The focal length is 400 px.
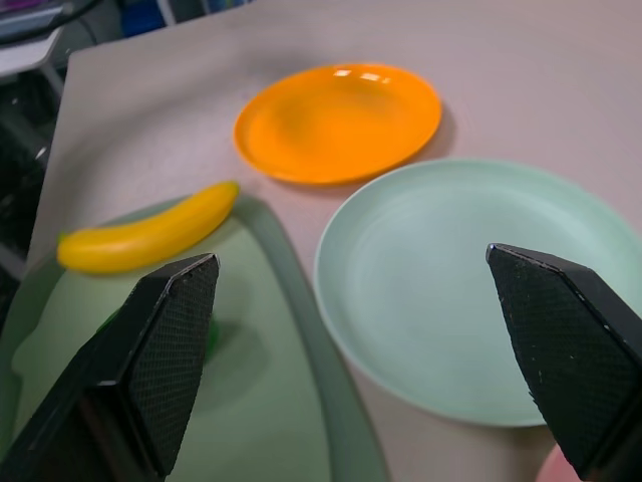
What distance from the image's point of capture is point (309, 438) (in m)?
0.202

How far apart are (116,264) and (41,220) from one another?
16.1 centimetres

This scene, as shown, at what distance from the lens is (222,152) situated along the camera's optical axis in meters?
0.398

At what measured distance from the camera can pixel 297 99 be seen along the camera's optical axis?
429 mm

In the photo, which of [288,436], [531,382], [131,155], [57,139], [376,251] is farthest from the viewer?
[57,139]

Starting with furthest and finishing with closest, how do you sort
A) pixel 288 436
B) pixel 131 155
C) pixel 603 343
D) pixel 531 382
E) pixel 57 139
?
1. pixel 57 139
2. pixel 131 155
3. pixel 288 436
4. pixel 531 382
5. pixel 603 343

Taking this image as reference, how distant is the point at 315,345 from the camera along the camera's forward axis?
0.777 feet

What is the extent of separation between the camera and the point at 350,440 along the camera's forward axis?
19.8cm

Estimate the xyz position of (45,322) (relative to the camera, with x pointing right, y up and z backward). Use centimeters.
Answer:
(-19.2, -5.8, -28.0)

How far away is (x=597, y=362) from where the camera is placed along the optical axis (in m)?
0.064

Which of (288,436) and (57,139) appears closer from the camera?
(288,436)

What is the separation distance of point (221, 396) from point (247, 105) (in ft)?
0.977

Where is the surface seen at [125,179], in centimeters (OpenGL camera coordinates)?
(-19.0, 6.2, -39.6)

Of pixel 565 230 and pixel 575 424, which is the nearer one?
pixel 575 424

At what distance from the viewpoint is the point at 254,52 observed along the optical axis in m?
0.551

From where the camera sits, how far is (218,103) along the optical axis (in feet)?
1.538

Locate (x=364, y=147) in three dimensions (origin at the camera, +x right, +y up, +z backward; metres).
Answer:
(0.044, 0.085, -0.361)

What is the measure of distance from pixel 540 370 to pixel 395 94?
36.7 cm

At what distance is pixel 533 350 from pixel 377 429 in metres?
0.140

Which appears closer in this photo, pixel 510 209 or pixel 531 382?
pixel 531 382

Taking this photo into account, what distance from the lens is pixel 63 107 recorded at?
551mm

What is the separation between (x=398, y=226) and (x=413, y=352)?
0.099 meters

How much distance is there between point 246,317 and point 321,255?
0.063 m
